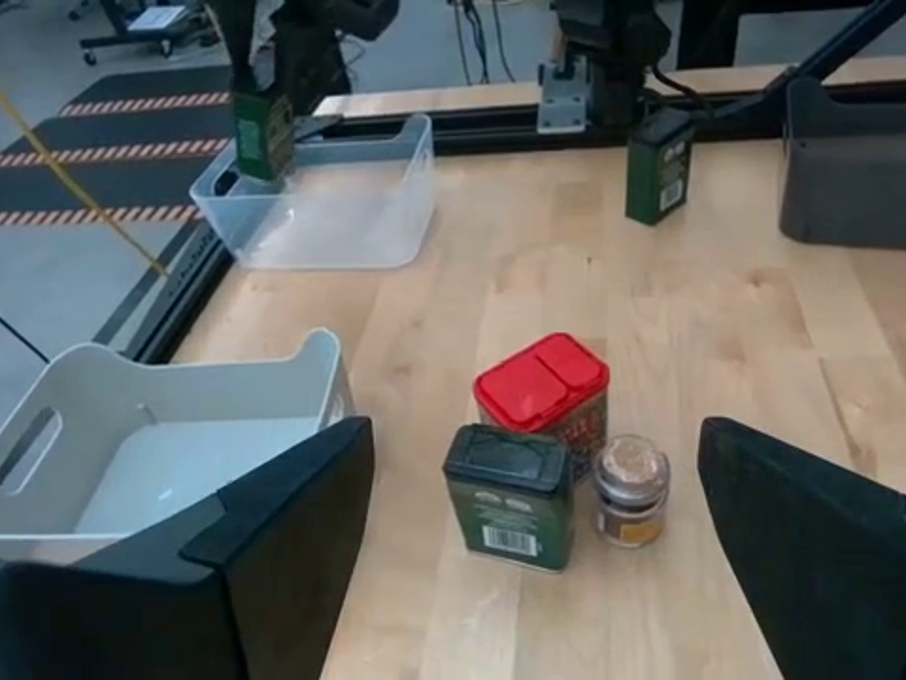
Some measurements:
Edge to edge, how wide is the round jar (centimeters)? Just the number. 3.4
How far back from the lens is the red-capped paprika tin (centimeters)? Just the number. 31.5
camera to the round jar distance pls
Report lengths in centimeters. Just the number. 30.4
